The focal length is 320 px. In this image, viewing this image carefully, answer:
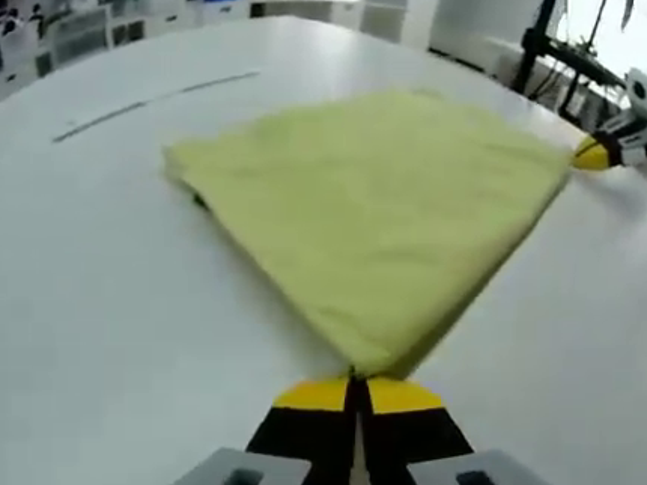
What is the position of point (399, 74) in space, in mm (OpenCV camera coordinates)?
(114, -265, 444)

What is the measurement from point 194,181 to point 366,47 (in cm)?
54.8

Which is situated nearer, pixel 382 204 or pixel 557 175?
pixel 382 204

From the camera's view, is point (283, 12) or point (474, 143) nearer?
point (474, 143)

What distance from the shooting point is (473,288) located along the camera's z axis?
0.162 metres

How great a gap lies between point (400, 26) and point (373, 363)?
13.793 ft

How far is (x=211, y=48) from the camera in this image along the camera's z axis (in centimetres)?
51.1

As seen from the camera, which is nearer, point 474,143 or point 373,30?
point 474,143

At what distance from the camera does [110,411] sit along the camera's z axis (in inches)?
4.03

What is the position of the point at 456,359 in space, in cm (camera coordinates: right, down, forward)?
(6.1, 5.5, 13.3)

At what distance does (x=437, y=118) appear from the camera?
309mm

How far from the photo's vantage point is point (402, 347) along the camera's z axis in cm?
12.9

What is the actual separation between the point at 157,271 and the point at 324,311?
9.3 centimetres

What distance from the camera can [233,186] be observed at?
0.198m

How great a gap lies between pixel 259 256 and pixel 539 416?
0.162 m

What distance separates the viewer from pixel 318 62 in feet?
1.476

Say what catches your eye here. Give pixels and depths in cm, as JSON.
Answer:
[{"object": "yellow garment", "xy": [375, 195], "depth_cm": 20.1}]

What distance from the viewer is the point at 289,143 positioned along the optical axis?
0.238 meters
